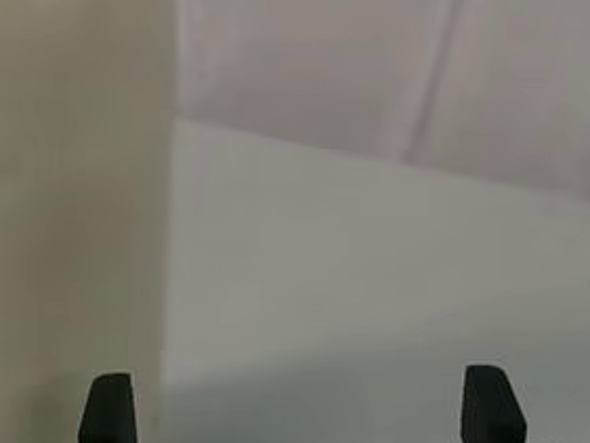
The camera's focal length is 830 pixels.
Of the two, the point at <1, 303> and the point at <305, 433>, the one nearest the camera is the point at <1, 303>.
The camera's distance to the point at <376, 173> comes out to 0.538 metres.
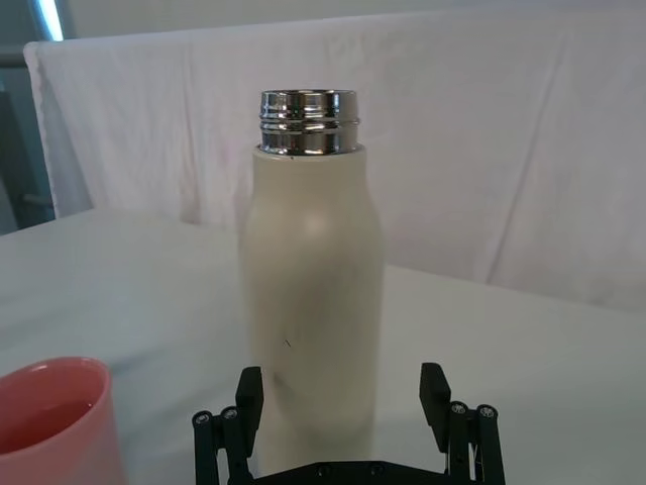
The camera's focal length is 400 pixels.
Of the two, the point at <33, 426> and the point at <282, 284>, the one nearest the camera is the point at <282, 284>.
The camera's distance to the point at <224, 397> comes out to 0.316 metres.
